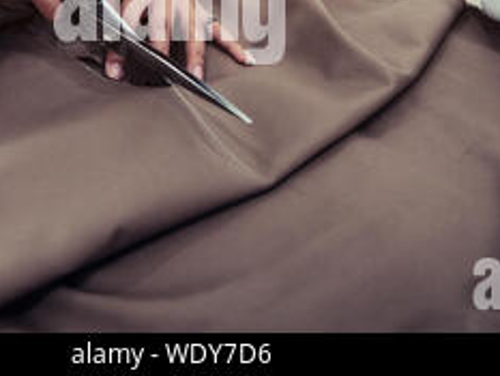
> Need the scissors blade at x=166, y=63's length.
12 centimetres.
